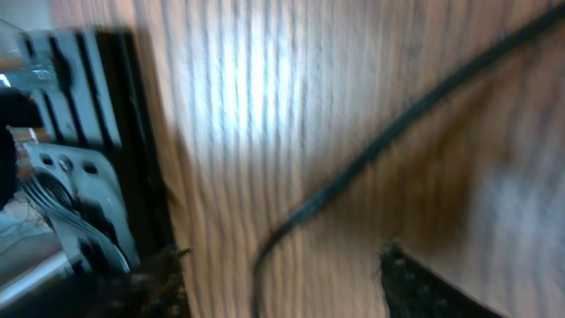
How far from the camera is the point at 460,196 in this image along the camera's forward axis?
0.324 ft

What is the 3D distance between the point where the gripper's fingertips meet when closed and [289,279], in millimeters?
58

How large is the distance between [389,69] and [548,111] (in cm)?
4.6

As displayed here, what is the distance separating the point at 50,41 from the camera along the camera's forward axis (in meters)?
0.131

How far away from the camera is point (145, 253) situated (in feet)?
0.486

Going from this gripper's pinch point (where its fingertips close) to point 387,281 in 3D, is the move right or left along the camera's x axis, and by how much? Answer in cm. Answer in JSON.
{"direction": "right", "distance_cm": 3.4}

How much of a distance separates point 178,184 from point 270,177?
5.9 centimetres

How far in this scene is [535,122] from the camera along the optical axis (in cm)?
8.4

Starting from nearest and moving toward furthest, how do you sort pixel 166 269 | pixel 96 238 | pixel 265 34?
pixel 166 269
pixel 265 34
pixel 96 238

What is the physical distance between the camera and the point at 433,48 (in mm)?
88

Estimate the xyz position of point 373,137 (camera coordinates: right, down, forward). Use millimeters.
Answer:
(33, -8, 105)

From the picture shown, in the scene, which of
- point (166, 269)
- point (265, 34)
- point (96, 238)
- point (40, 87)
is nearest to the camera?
point (166, 269)

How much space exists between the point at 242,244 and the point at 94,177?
0.082m

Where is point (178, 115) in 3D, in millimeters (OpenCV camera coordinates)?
(-52, -22, 142)

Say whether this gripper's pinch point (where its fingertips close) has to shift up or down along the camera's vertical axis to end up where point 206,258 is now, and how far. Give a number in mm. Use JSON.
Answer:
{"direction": "down", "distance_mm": 25}

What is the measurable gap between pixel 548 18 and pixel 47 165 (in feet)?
0.723

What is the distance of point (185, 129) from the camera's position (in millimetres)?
143

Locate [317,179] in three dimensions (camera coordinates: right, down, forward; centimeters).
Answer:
(1.4, 0.8, 12.1)

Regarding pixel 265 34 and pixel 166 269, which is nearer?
pixel 166 269

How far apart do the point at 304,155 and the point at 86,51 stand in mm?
108

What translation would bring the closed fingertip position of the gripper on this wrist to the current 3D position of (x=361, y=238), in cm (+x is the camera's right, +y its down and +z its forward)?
(3.4, 0.0, 2.5)

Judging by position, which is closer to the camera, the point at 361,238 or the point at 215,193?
the point at 361,238

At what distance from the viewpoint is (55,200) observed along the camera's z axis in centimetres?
16.4

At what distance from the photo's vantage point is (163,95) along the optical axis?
0.465 ft

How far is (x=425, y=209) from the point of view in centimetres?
10.5

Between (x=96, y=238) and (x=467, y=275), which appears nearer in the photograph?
(x=467, y=275)

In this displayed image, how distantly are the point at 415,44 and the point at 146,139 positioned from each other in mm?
131
